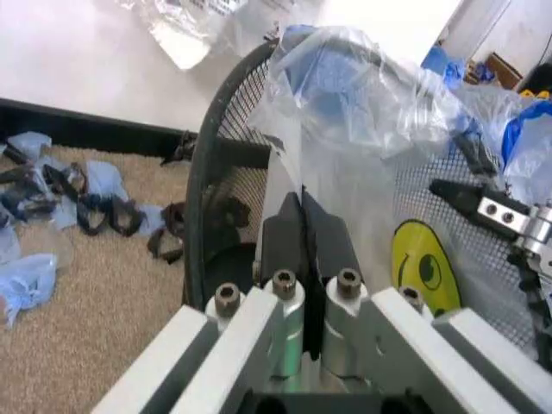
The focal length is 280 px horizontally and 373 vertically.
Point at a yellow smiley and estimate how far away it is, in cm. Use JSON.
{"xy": [423, 267], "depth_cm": 24.7}
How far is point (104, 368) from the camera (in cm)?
32.6
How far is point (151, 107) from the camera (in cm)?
47.6
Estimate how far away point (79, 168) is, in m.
0.425
